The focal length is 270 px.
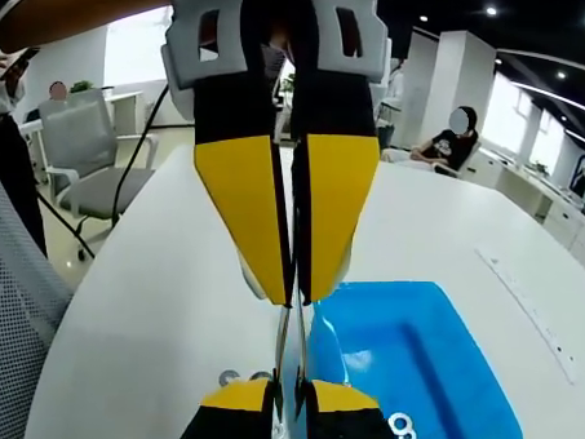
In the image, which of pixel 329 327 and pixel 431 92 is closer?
pixel 329 327

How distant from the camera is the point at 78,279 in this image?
3.555 ft

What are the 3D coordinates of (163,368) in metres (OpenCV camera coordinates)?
(-0.098, 0.108, 0.166)

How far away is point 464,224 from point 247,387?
0.56m

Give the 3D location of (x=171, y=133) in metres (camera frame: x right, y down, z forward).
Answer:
(-1.876, -1.398, 3.856)

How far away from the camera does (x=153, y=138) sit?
1.29 m

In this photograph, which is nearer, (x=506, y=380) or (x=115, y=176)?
(x=506, y=380)

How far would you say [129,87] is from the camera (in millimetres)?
3634

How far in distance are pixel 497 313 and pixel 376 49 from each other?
35.2 centimetres

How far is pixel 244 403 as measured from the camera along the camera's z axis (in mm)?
75

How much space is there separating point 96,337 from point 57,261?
157.5 cm

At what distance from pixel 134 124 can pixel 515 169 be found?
508.3cm

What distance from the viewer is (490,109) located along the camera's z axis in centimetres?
357.2

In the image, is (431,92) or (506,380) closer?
(506,380)

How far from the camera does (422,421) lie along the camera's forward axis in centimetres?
14.6

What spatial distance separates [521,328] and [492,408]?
205 mm

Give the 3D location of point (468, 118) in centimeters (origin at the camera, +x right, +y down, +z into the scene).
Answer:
(145.4, -91.1, 185.1)

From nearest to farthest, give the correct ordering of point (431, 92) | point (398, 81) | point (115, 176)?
point (115, 176) → point (398, 81) → point (431, 92)

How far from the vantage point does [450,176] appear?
1.96 m

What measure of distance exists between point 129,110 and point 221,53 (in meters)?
4.39

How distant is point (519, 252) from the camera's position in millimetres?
438

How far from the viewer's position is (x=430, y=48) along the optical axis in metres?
3.60

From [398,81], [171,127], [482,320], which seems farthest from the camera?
[171,127]
